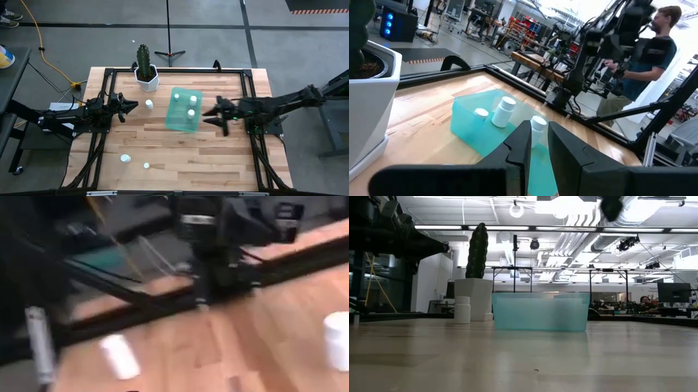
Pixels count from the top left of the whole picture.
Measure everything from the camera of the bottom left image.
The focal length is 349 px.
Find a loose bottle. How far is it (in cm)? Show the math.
Position in the image: (343, 339)
Endpoints: (341, 311), (346, 372)
Size in pixels = √((346 − 341)² + (372 − 311)²) = 61 px
Actual size ≈ 8.0 cm
Depth = focal length × actual size ÷ size in pixels = 349 × 8.0 ÷ 61 = 45.8 cm
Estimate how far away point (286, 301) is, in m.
0.632
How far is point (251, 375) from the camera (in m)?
0.510
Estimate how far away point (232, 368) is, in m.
0.535
